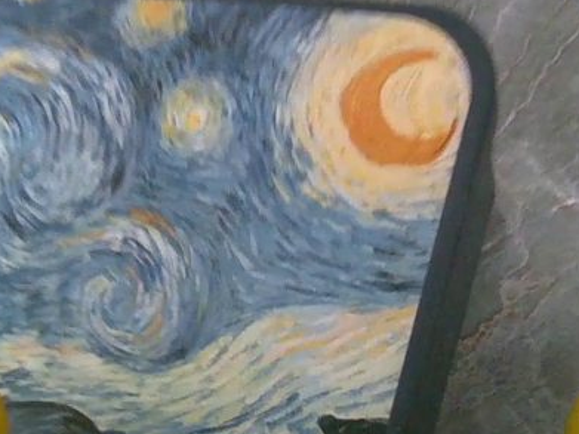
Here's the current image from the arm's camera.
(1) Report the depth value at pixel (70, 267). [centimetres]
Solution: 10.9 cm
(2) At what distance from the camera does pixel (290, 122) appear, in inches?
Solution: 3.9 in
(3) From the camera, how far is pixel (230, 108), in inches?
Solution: 4.1 in
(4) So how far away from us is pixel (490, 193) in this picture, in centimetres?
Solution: 15.7 cm
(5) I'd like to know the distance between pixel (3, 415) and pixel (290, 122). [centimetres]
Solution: 6.7 cm
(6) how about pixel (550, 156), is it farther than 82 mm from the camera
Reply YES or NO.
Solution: YES
